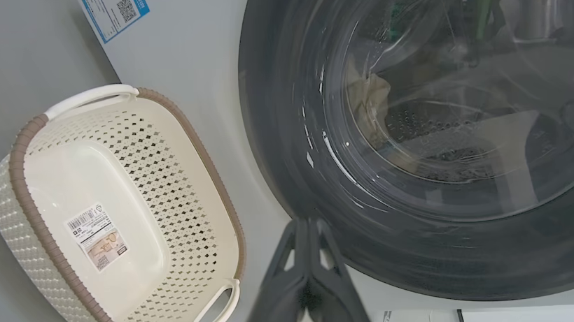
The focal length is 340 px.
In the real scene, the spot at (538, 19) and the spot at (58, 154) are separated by 0.577 m, point to point.
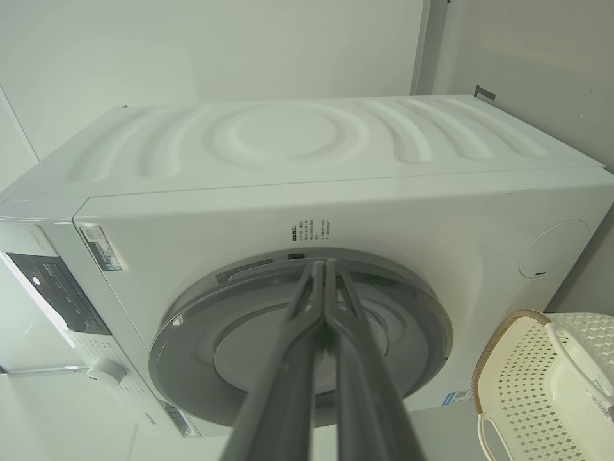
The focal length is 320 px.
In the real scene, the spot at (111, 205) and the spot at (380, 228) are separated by 0.309 m, point to point.
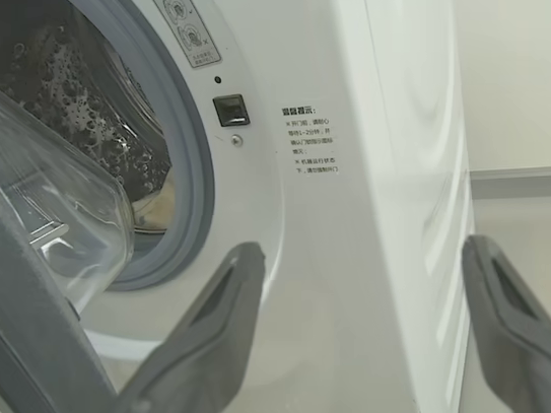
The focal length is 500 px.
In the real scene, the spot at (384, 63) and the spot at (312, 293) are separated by 0.184 m, point to point.
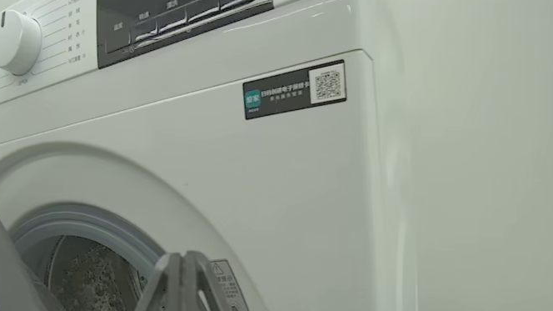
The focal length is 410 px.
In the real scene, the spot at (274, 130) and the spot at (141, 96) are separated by 0.106 m, point to point.
